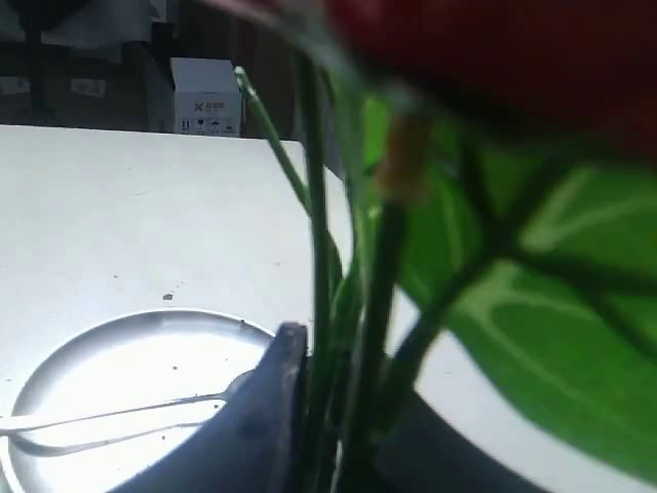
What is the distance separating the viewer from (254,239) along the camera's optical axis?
24.60 inches

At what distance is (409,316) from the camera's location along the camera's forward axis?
52.0 cm

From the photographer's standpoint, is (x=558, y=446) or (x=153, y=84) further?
(x=153, y=84)

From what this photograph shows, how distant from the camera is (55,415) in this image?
323 millimetres

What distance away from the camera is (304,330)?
0.111m

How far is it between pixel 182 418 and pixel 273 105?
194.3cm

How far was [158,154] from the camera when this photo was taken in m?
0.819

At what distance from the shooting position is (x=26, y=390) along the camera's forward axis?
13.36 inches

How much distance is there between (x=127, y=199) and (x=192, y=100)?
1.226 metres

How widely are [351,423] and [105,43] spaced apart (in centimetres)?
228.0

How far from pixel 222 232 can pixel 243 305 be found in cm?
15.2

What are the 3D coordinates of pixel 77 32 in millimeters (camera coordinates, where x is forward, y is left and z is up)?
(1987, 969, 750)

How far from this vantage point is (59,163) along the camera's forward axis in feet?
2.342

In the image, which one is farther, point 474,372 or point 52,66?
point 52,66

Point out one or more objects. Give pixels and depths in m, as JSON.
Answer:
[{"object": "box", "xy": [206, 98], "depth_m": 1.812}]

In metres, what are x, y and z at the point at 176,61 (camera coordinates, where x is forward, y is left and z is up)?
(1.818, 0.537, 0.586)

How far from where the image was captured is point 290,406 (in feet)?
0.263
